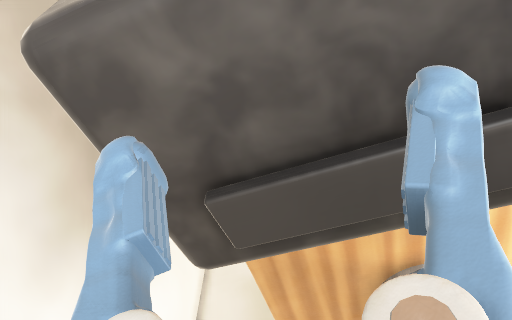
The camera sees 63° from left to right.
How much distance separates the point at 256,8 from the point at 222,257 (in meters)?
0.192

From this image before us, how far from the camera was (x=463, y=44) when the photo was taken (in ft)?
0.654

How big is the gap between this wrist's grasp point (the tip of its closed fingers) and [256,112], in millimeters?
110

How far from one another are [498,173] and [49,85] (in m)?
0.250

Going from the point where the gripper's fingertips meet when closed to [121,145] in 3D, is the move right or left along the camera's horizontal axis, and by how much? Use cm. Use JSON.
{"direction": "left", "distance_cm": 4.4}

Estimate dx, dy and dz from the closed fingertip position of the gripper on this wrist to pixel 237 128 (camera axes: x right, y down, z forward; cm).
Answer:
(-1.6, -1.0, 11.6)

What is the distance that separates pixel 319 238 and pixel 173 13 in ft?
0.592

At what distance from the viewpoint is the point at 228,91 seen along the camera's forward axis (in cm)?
22.3

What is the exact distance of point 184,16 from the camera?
0.198m

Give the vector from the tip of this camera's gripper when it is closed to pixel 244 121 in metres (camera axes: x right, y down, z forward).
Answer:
(-0.012, -0.014, 0.113)

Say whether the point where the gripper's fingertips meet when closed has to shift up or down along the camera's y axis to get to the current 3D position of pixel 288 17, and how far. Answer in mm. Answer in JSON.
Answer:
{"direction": "up", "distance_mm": 59}

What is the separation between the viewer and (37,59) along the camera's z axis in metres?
0.219

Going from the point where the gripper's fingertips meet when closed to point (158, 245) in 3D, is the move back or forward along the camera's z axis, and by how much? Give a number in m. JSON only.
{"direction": "back", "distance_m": 0.023}

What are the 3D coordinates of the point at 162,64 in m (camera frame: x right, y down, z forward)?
(-0.048, -0.049, 0.215)

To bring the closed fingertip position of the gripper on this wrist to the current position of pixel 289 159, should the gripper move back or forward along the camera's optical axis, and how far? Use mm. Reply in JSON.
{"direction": "forward", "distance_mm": 129}

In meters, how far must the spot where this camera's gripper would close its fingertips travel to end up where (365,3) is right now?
0.102

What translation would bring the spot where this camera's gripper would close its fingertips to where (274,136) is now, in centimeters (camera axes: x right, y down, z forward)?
(0.5, -0.6, 11.8)

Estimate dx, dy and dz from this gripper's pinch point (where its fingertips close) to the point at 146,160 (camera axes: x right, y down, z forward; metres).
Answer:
(-0.037, 0.008, -0.003)

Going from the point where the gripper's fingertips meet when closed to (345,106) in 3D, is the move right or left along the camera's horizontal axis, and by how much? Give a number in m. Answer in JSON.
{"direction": "right", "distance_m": 0.043}

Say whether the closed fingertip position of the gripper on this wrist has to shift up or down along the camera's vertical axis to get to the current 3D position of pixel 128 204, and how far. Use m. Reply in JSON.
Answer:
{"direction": "down", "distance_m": 0.019}
